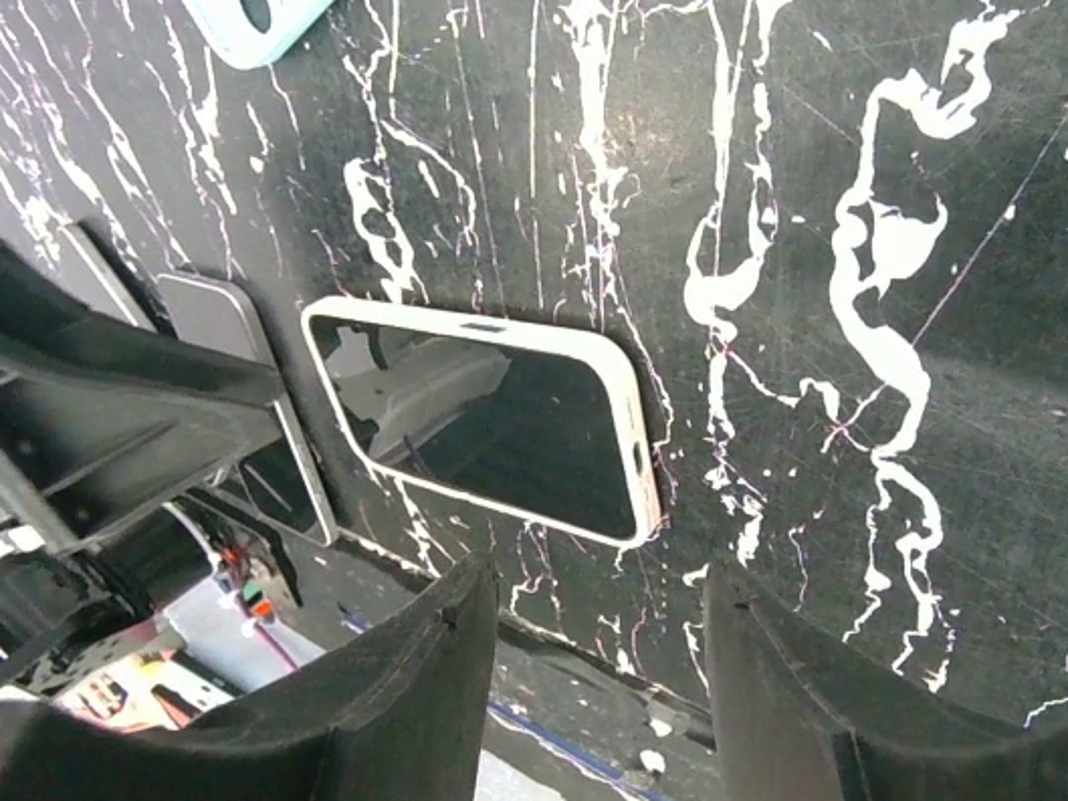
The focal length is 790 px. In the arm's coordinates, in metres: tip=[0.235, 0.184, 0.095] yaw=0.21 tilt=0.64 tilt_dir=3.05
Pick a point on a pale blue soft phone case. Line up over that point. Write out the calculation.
Pale blue soft phone case: pixel (249, 13)
Spot straight below the gripper: (791, 374)
Offset right in the picture ≈ -0.192 m
Offset up in the picture ≈ 0.064 m
Picture right, in the arm's axes = (cos(yaw), sin(yaw)) = (cos(0.21), sin(0.21)) = (0.978, 0.208)
Picture up, in the arm's axes = (-sin(yaw), cos(yaw)) = (-0.208, 0.978)
Move = offset right · picture right + offset up · picture up = -0.192 · (0.978, 0.208) + 0.064 · (-0.208, 0.978) = (-0.201, 0.023) m
Goal = tip + move = (0.235, 0.184) + (-0.201, 0.023) = (0.034, 0.207) m
Length of the move = √((-0.201)² + 0.023²) = 0.202 m
Lined up before the move (within 0.02 m)? 0.202 ≥ 0.02, so no
